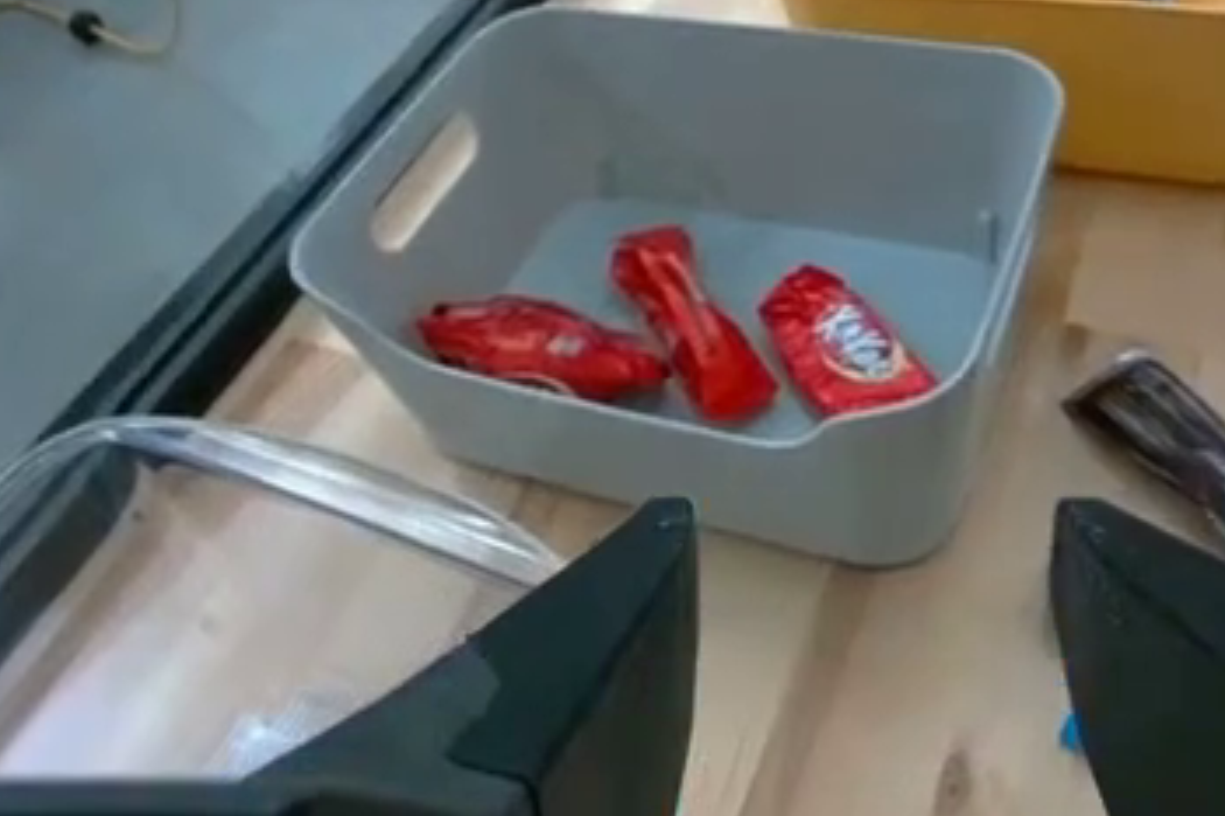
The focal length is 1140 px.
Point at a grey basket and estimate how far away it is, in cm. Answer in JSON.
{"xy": [978, 127], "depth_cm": 34.4}
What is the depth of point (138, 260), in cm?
185.7
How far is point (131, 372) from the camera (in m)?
0.39
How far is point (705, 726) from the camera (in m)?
0.29
